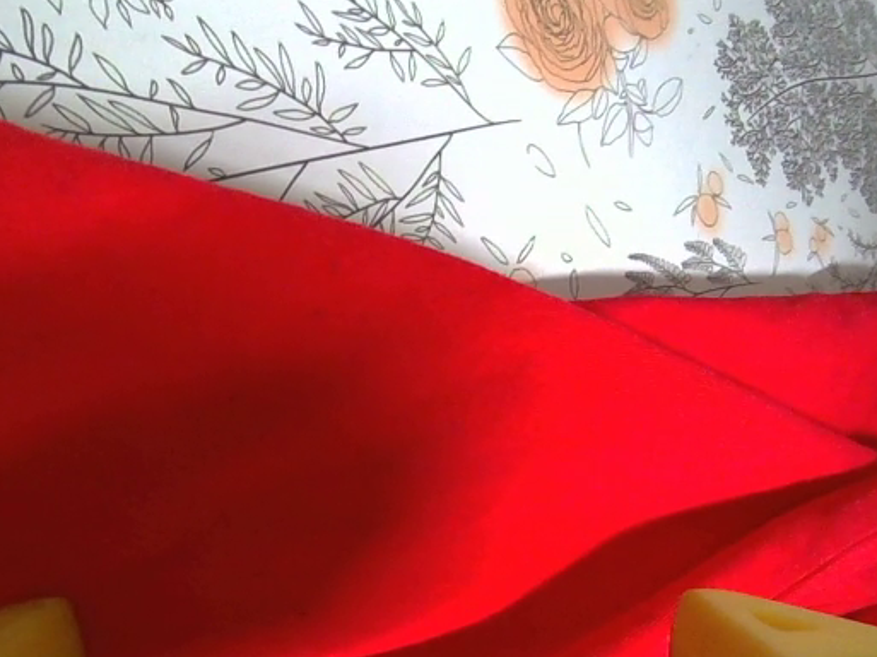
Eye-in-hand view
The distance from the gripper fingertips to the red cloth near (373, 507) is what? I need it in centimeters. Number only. 2.8
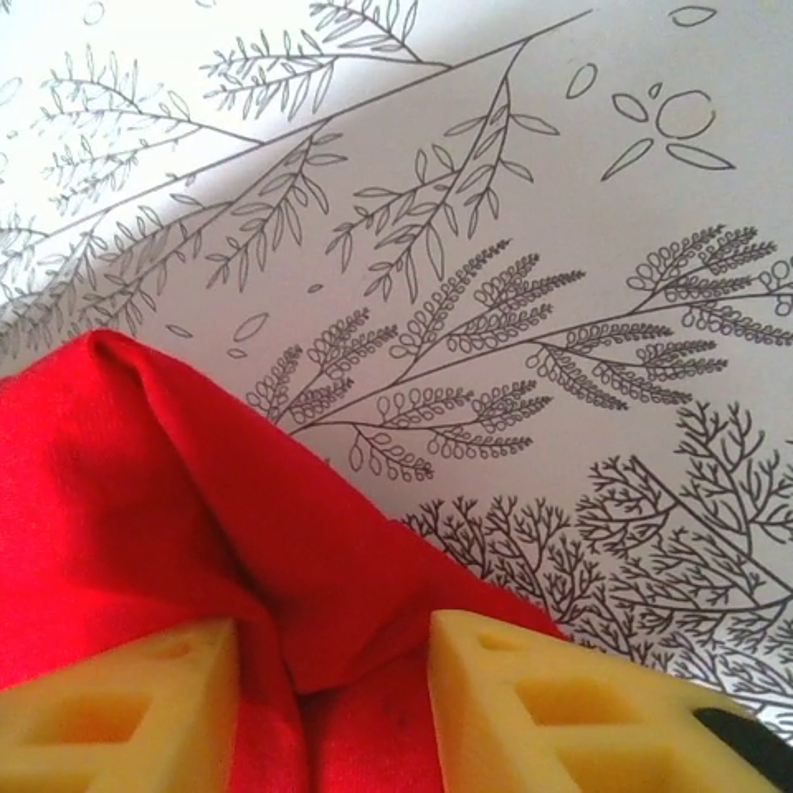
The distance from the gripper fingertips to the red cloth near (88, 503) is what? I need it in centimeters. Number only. 4.0
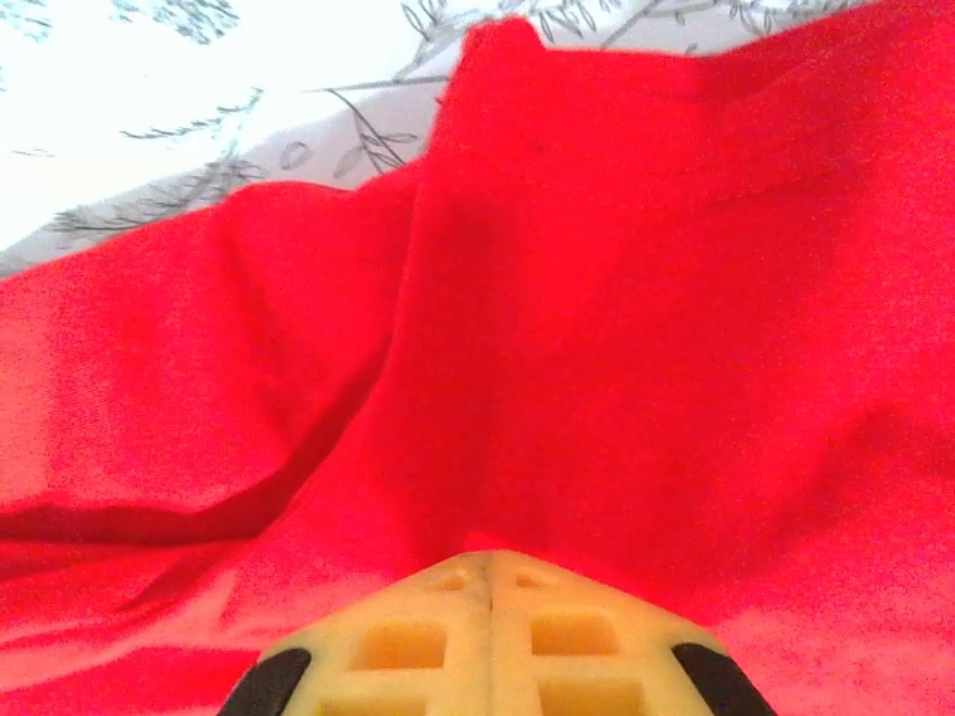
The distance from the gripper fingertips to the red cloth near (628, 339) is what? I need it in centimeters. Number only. 4.8
